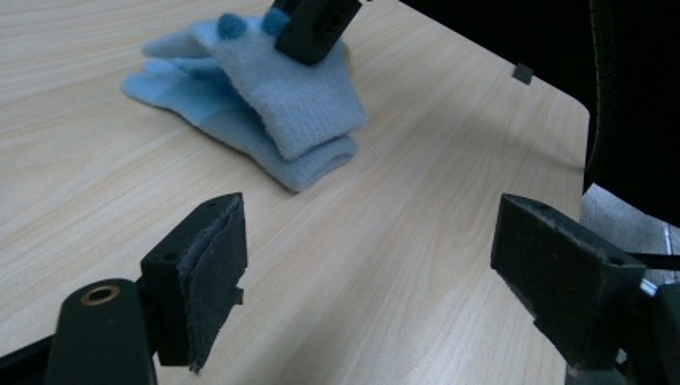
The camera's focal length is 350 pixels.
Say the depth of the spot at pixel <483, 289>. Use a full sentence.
Relative to the camera, the spot at pixel <483, 289> sits at a depth of 7.0 inches.
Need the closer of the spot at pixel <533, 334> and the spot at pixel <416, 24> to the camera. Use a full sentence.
Of the spot at pixel <533, 334> and the spot at pixel <416, 24>, nearest the camera position is the spot at pixel <533, 334>.
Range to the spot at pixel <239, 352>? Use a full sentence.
The distance from the camera to the spot at pixel <239, 352> is 5.0 inches.
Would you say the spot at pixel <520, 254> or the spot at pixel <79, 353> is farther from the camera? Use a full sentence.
Out of the spot at pixel <520, 254> and the spot at pixel <79, 353>, the one further from the camera is the spot at pixel <520, 254>.
